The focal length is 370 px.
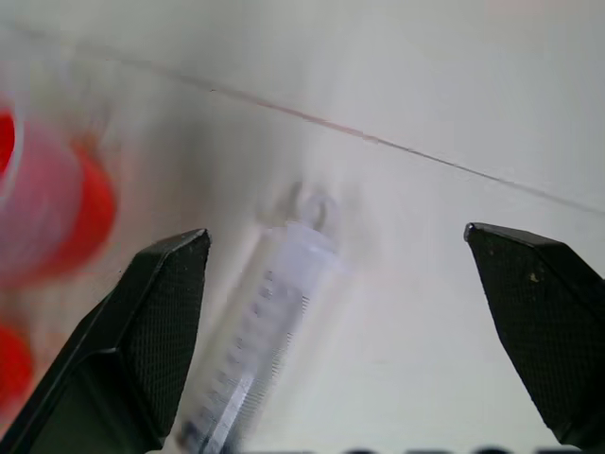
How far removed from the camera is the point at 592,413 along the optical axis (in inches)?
2.41

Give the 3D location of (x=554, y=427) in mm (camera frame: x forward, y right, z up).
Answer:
(70, 49, -38)

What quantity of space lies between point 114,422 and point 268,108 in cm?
25.4

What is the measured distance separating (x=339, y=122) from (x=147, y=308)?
25.1 centimetres

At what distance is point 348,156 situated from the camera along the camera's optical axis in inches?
11.00

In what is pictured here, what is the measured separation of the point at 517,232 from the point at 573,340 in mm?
28

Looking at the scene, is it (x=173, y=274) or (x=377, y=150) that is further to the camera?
(x=377, y=150)

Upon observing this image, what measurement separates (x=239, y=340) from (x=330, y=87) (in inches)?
7.99

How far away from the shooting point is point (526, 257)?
0.08 meters

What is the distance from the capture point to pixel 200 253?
3.72 inches

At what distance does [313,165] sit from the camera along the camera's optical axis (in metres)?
0.27

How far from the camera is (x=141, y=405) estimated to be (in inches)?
2.46

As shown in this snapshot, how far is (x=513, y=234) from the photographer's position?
0.09 m

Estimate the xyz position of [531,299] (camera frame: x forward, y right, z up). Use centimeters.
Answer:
(7.5, 4.8, -1.4)

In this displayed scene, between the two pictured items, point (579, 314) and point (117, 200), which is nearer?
point (579, 314)

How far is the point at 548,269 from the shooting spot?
0.230ft

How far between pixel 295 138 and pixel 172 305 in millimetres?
222

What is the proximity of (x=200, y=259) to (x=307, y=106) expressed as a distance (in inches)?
8.74

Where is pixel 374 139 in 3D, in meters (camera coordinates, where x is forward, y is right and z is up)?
(0.288, 0.061, 0.068)

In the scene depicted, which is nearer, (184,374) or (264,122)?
(184,374)

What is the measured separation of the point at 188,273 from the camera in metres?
0.08
